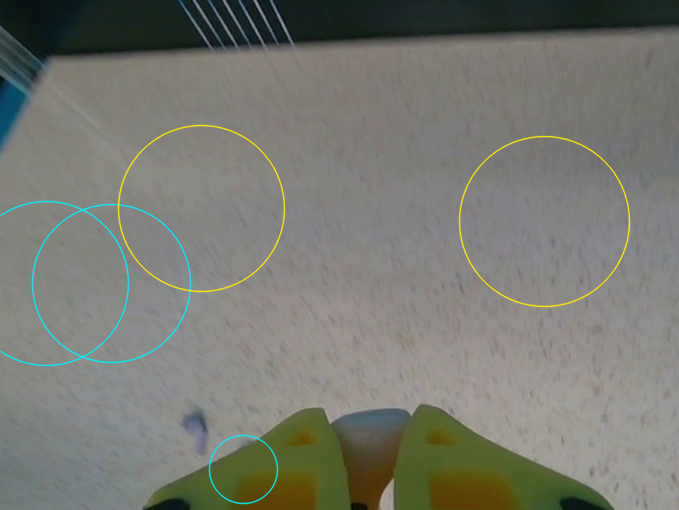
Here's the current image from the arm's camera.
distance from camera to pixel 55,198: 0.611 m
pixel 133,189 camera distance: 0.576 m
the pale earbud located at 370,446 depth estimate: 0.086 m
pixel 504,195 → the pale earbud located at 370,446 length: 0.382 m
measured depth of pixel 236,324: 0.466 m
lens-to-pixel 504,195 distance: 0.434 m
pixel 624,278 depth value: 0.375 m
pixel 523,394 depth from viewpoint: 0.367 m
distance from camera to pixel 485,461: 0.072 m
